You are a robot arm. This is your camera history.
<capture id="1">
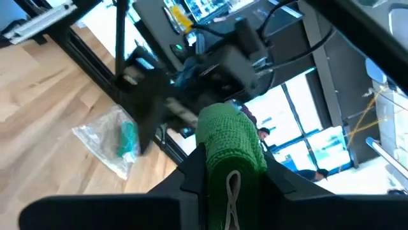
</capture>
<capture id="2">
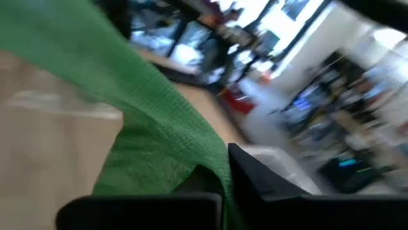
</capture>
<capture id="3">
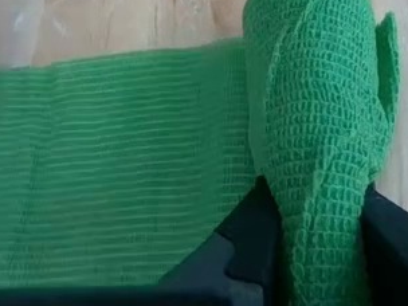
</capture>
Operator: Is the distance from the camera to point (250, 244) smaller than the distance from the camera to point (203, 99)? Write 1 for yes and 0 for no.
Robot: 1
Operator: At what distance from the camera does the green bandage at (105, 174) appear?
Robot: ~0.146 m
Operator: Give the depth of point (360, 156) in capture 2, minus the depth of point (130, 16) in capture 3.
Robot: 2.645 m
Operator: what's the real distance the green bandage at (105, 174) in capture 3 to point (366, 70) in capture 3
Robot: ~0.088 m
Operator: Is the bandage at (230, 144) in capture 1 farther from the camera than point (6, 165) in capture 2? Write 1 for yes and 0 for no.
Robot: 0
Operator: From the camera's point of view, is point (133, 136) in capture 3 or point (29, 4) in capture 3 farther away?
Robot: Point (29, 4) in capture 3
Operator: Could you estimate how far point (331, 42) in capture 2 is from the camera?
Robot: ~3.505 m
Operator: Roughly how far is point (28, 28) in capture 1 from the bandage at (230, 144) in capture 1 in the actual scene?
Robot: ~0.545 m
